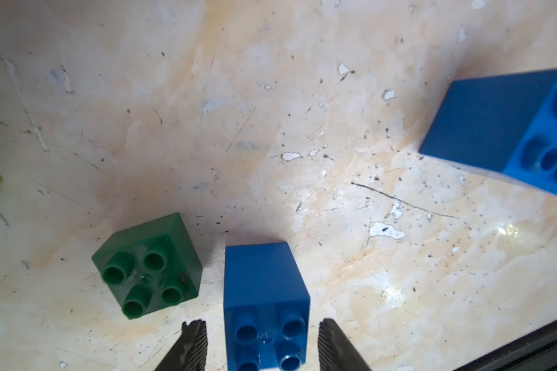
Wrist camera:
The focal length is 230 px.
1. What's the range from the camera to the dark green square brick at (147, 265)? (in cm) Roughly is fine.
The depth is 9 cm.
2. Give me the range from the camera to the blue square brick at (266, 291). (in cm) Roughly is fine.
Approximately 9 cm.
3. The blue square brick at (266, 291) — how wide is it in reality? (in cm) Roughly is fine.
Around 3 cm, I'd say.
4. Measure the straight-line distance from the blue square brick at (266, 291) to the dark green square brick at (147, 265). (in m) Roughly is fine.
About 0.05 m apart.
